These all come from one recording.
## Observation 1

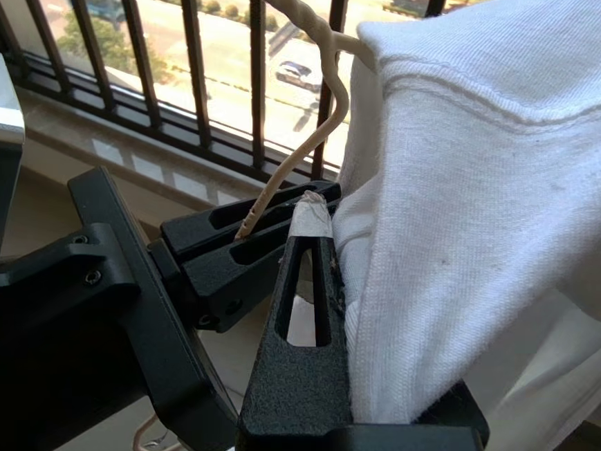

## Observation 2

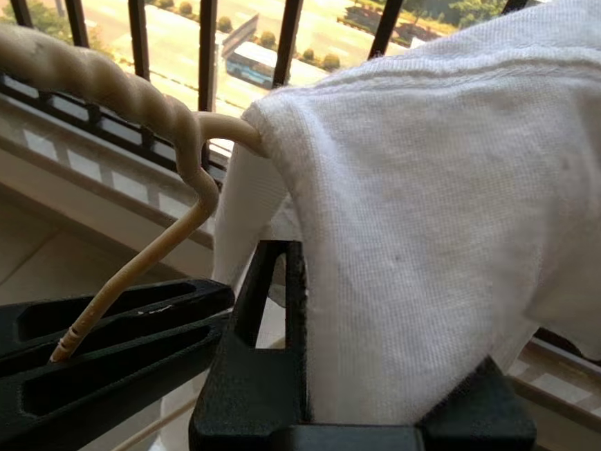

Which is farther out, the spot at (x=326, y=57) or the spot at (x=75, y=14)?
the spot at (x=75, y=14)
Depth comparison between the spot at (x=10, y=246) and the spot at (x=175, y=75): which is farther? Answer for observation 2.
the spot at (x=10, y=246)
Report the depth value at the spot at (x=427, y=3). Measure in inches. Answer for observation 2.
20.4in
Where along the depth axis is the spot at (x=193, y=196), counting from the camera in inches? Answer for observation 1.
34.9in
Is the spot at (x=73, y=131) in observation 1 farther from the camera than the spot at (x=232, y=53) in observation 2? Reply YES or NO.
YES
